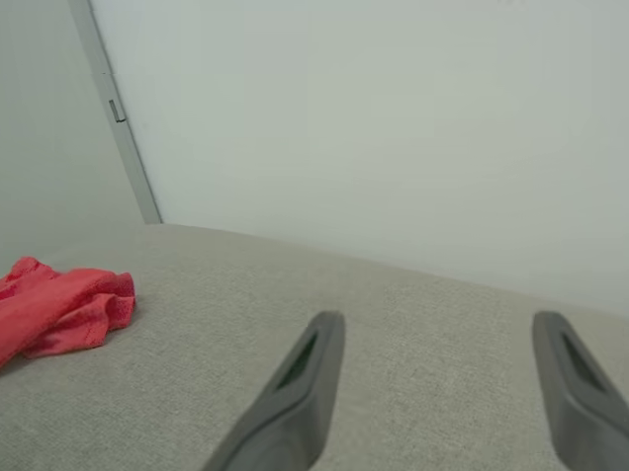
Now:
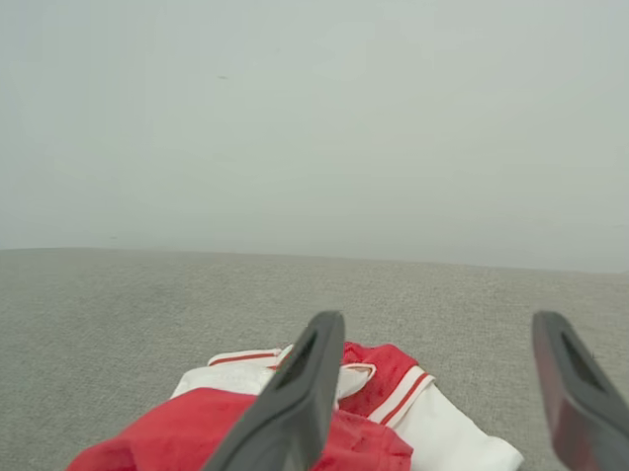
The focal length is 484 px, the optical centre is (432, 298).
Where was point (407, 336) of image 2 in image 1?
hidden
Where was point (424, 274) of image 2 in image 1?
[615, 334]
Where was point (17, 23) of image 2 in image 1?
[225, 10]
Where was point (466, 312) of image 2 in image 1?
out of view
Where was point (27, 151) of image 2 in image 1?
[211, 133]
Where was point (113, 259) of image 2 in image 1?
[279, 254]
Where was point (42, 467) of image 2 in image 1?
out of view
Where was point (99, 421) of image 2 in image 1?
hidden
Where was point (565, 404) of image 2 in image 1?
on the gripper
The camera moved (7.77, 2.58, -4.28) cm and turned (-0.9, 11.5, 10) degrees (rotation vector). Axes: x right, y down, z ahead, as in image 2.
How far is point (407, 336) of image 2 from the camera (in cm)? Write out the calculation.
Match in image 1: hidden, so can't triangulate
Depth ≈ 36.8 cm
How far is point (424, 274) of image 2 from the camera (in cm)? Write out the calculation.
Match in image 1: (615, 334)
Lens distortion: small
Without the rotation = (615, 334) rotated by (0.9, -11.5, -10) degrees = (513, 302)
Parallax in x = 513 - 424 = 89 px
Pixels from centre = 513 - 432 = 81 px
Depth = (focal length * move right - pixels from centre * move ahead) / parallax = (484 * 7.77 - 81 * (-4.28)) / 89 = (3760.68 - (-346.68)) / 89 = 4107.36 / 89 = 46.2 cm
